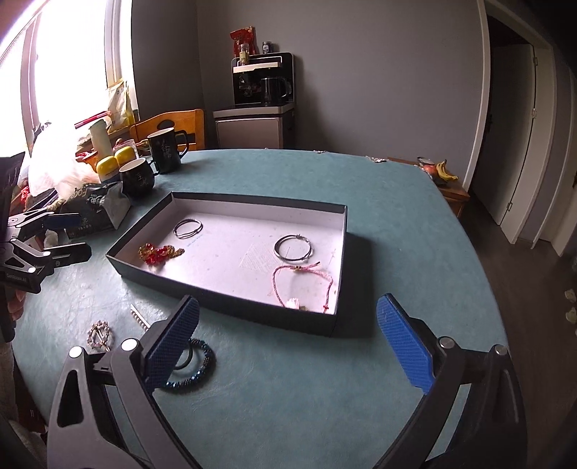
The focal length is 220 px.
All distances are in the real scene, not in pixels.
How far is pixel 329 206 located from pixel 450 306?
0.207 metres

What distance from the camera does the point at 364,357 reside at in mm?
170

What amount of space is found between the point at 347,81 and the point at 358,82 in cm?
7.2

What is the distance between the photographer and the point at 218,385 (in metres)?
0.154

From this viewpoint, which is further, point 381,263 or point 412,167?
point 412,167

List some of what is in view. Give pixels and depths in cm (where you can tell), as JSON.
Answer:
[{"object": "dark blue beaded bracelet", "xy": [195, 364]}, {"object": "wooden chair", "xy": [180, 121], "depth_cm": 74.0}, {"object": "round teal table", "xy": [397, 217], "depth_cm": 33.8}, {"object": "cabinet", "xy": [252, 128], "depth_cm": 108.5}, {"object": "window", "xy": [65, 54]}]

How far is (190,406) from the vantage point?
0.135m

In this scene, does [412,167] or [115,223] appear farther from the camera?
[412,167]

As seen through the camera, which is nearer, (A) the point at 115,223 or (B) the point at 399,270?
(B) the point at 399,270

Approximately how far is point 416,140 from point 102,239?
1.623 metres

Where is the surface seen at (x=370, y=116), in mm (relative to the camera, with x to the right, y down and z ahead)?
(541, -765, 1191)

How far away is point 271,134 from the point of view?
1.088 m

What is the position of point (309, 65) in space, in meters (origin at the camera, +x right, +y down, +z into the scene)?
(0.150, -1.068, 1.072)

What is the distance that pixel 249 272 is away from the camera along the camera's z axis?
0.255m

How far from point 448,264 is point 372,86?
1.300 m

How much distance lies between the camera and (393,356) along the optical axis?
0.167 meters

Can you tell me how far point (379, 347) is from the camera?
17.7 centimetres

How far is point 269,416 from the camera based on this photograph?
0.439 feet
